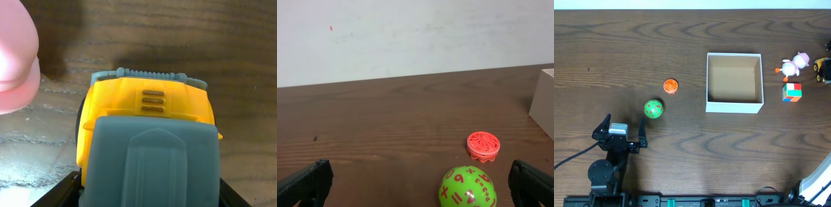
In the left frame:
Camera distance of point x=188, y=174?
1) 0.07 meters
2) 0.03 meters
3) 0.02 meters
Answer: 1)
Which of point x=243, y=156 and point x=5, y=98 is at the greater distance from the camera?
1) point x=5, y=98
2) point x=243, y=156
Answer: 2)
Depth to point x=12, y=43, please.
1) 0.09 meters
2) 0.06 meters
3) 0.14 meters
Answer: 1)
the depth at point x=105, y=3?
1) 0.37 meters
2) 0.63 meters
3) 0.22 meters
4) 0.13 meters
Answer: 4)
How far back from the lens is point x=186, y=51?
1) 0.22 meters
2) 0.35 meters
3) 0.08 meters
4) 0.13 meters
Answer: 4)
